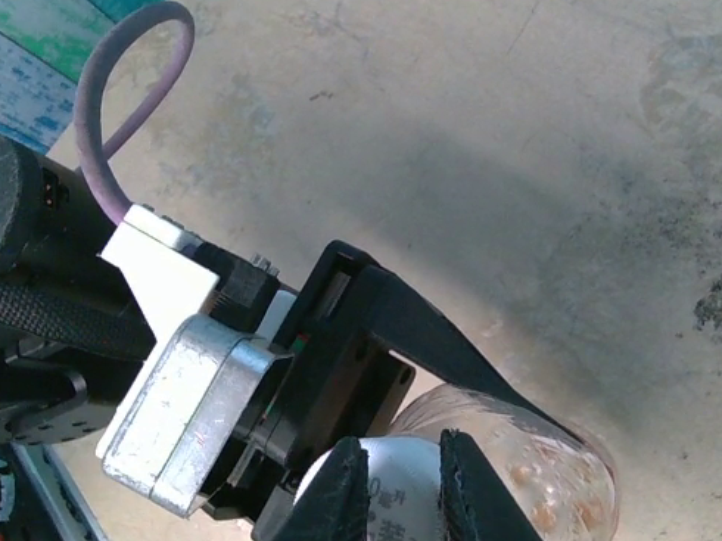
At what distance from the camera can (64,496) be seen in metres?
0.479

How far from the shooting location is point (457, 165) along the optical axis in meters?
0.407

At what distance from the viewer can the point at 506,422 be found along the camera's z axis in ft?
0.546

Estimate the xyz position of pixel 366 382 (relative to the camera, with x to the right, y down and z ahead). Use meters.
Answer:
(0.002, 0.040, 0.205)

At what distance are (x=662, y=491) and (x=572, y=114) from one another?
23.9 centimetres

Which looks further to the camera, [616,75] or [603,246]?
[616,75]

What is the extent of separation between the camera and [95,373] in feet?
0.809

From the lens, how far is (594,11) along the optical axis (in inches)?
15.54

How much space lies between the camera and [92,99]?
6.87 inches

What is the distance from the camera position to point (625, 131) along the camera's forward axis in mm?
361

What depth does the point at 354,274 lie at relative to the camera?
18.7cm

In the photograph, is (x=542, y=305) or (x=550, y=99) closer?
(x=542, y=305)

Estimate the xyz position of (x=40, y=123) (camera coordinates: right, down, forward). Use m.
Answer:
(-0.359, -0.165, 0.665)

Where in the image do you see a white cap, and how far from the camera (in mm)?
[385,538], 99 mm

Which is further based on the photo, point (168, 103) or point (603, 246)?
point (168, 103)

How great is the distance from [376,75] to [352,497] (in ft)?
1.404

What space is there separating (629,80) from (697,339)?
0.175 meters

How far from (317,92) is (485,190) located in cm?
17.9
